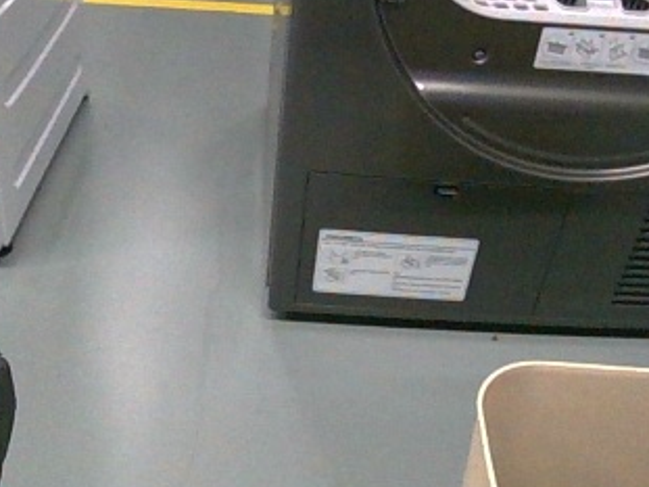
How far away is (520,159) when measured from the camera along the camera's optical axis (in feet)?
2.789

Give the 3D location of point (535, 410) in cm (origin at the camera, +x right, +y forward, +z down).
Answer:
(15.0, 61.0, 12.0)

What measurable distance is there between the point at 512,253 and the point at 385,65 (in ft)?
0.866

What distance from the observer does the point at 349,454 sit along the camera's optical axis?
796 mm

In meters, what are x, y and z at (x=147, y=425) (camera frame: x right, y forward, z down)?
(-0.172, 0.799, 0.176)

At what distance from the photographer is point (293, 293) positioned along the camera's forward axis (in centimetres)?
94.2

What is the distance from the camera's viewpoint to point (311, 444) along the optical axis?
801mm

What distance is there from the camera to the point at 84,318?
91.8 centimetres

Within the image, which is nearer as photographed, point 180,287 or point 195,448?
point 195,448

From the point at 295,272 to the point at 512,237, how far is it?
0.777ft

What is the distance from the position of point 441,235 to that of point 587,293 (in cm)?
19.0

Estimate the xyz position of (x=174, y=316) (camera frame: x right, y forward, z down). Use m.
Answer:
(-0.171, 0.938, 0.083)

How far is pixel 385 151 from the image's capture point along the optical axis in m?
0.841

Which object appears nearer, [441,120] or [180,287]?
[441,120]

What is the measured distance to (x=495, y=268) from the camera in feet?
3.055

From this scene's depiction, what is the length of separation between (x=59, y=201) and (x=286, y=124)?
44.4 centimetres

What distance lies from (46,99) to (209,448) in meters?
0.597

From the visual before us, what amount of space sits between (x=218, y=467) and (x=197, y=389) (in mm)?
102

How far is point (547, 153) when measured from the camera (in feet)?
2.778

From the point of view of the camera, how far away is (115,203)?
1.127 m

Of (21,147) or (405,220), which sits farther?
(21,147)
